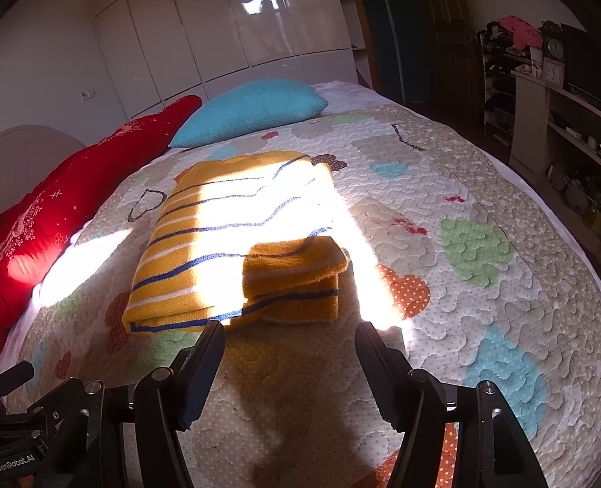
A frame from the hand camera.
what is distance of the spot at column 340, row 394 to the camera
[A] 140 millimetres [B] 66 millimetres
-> A
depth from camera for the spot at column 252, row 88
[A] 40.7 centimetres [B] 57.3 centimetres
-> B
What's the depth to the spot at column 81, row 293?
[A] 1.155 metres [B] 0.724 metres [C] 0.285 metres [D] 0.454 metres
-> C
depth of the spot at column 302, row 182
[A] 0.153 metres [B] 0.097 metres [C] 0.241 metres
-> C
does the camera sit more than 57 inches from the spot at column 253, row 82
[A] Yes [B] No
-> B
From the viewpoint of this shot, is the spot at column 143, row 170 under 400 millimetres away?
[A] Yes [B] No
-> B
